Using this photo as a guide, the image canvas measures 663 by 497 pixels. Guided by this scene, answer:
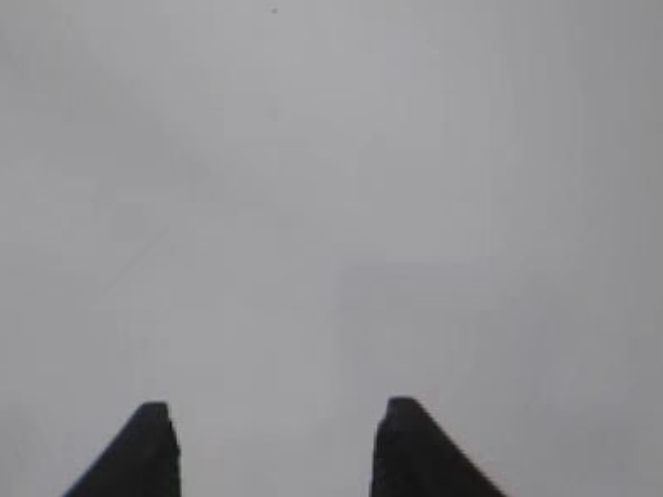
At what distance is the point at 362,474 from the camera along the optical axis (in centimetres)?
34.6

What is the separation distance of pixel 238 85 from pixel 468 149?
0.099 meters

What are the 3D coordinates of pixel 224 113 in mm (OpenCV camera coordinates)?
(-41, -52, 314)

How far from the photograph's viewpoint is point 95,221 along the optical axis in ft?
0.998

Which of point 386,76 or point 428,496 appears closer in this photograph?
point 428,496

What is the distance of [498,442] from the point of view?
0.363m

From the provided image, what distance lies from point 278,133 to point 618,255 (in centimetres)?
16.1

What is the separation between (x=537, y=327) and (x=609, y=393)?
0.048 meters

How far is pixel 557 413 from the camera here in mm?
371

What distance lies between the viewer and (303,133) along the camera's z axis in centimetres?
32.4

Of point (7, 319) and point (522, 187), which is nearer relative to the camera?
point (7, 319)

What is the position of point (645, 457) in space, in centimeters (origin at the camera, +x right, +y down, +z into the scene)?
(14.1, 9.5, 38.6)

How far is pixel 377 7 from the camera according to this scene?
32.7 cm

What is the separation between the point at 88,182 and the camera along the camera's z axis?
30.2cm

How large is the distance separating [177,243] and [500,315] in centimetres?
14.1

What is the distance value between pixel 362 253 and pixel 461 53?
3.56 inches

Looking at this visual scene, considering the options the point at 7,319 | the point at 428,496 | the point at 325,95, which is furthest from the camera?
the point at 325,95

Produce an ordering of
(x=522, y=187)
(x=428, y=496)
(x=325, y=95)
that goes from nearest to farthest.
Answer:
(x=428, y=496)
(x=325, y=95)
(x=522, y=187)

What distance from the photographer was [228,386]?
0.326 meters

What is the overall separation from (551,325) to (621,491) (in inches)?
3.40

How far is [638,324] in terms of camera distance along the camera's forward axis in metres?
0.377

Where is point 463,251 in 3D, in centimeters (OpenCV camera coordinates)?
(5.5, 0.1, 34.9)

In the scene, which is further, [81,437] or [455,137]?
[455,137]
